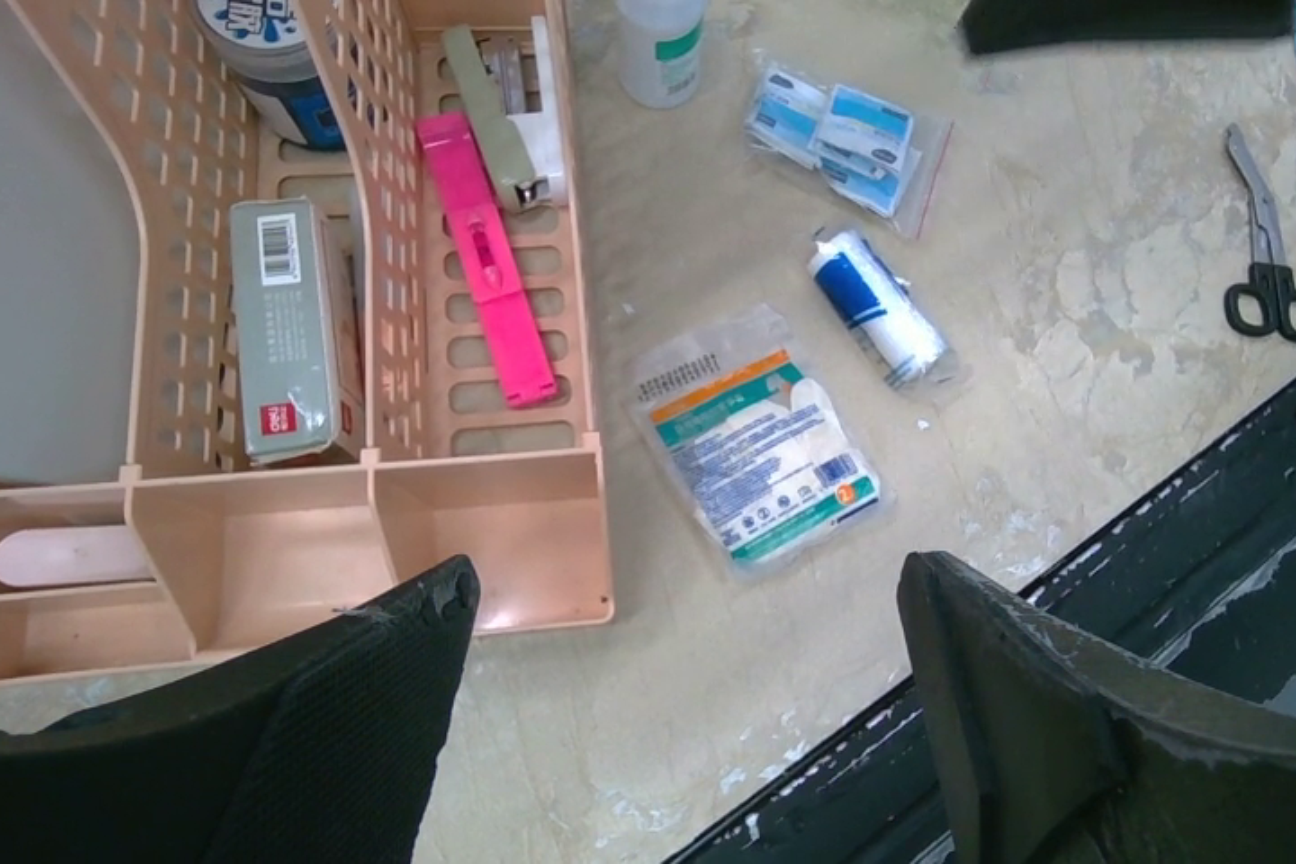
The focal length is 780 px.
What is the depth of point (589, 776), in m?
0.34
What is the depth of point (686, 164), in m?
0.43
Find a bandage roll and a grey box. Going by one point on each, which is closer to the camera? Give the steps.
Bandage roll: pixel (863, 288), depth: about 39.0 cm
Grey box: pixel (296, 310), depth: about 31.7 cm
Comparison: 31.7 < 39.0
Closer to the camera: grey box
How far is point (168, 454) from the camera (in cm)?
28.7
